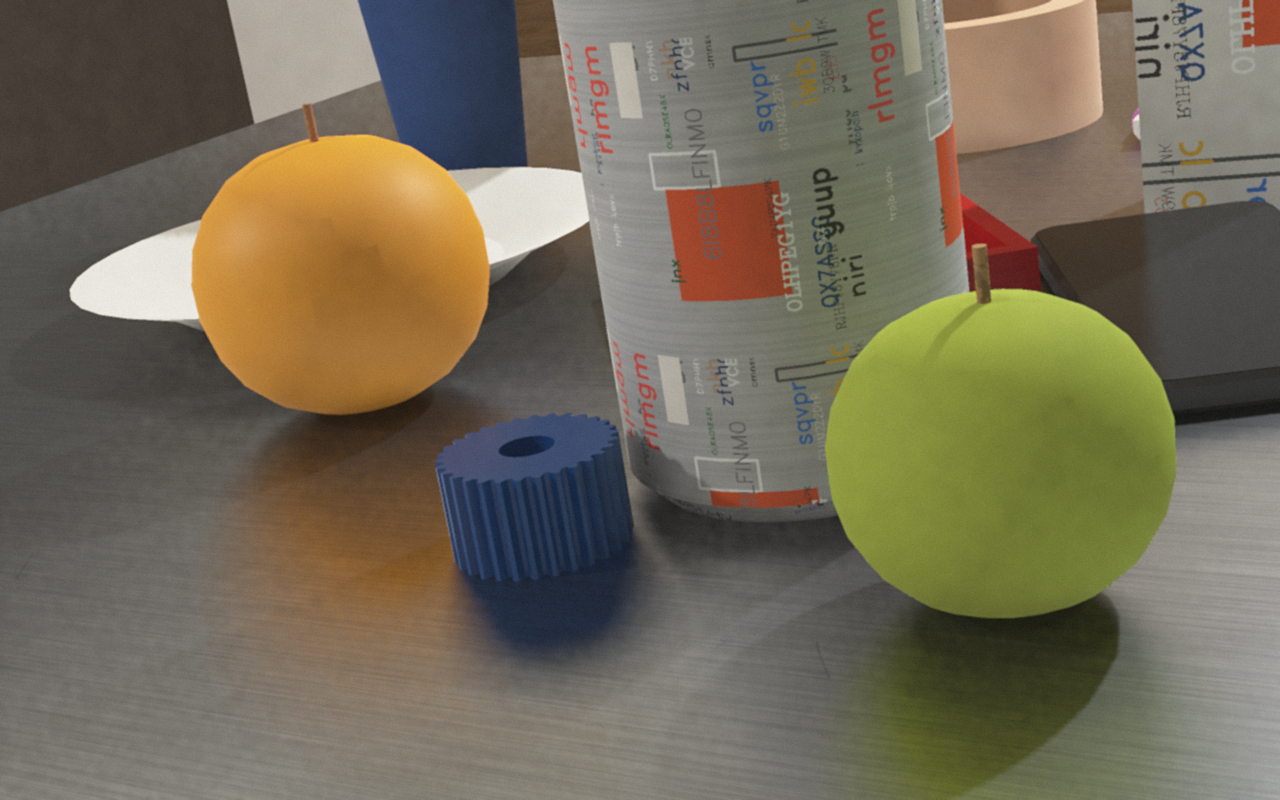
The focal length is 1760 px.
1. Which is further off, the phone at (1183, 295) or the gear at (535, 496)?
For the phone at (1183, 295) versus the gear at (535, 496), the deeper object is the phone.
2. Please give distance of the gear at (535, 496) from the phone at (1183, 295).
The distance separating the gear at (535, 496) and the phone at (1183, 295) is roughly 18.9 cm.
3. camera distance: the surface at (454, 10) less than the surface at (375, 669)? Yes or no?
no
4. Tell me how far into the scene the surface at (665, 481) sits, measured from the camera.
The surface at (665, 481) lies at roughly 37.7 cm from the camera.
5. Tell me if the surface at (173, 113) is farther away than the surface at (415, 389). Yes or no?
yes
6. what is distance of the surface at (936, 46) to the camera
The picture puts the surface at (936, 46) at a depth of 35.5 cm.
